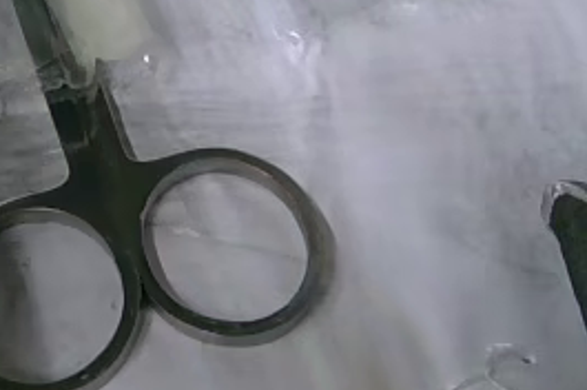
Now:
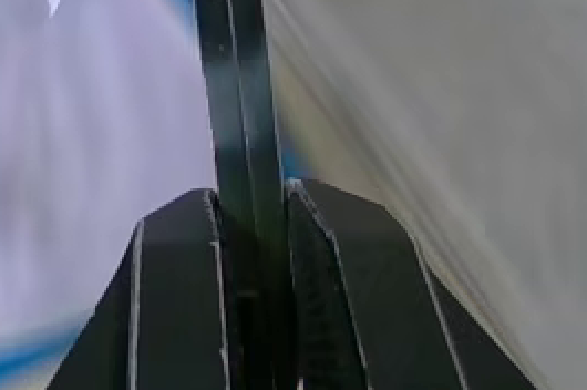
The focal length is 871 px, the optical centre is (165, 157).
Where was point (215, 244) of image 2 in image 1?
on the gripper
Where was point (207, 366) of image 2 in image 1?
on the gripper
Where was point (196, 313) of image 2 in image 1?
on the gripper
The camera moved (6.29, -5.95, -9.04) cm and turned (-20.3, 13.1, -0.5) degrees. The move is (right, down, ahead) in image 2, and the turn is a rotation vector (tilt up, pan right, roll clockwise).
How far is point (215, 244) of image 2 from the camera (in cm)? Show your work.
Same point in image 1: it moves with the camera, so can't triangulate
Depth by eye: about 7.8 cm
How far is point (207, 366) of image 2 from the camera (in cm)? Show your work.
Same point in image 1: it moves with the camera, so can't triangulate
Depth by eye: about 6.5 cm
